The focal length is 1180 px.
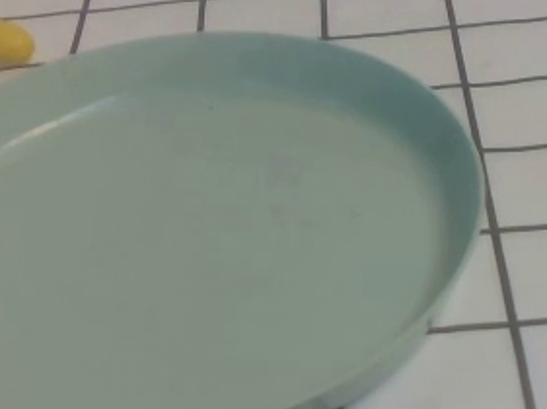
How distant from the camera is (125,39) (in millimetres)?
468

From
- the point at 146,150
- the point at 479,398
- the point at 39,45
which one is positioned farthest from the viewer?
the point at 39,45

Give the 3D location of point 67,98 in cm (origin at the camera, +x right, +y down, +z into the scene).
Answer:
(-7.1, -3.6, 41.7)

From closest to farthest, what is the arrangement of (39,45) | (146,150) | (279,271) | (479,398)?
(479,398)
(279,271)
(146,150)
(39,45)

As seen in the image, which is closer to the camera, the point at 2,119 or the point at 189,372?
the point at 189,372

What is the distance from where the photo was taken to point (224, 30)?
0.466m

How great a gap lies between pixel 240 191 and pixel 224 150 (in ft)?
0.076

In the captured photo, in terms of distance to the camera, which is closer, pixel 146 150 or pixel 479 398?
pixel 479 398

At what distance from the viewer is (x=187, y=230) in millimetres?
366

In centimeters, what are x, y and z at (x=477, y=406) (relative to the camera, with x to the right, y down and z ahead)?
(5.2, 5.2, 29.9)

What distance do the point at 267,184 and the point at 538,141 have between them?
90 millimetres

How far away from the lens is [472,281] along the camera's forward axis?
1.099 feet

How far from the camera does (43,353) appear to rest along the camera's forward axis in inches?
13.11

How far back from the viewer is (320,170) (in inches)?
15.02

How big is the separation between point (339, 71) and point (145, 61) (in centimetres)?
7.1

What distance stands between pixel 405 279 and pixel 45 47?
20.1 cm

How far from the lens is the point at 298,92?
413mm

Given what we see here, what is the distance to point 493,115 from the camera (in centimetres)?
39.7

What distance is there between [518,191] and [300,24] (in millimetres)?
132

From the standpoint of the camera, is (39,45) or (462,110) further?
(39,45)

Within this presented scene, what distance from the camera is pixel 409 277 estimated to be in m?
0.336

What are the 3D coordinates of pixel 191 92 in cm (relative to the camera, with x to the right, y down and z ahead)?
(-2.9, -3.9, 42.4)
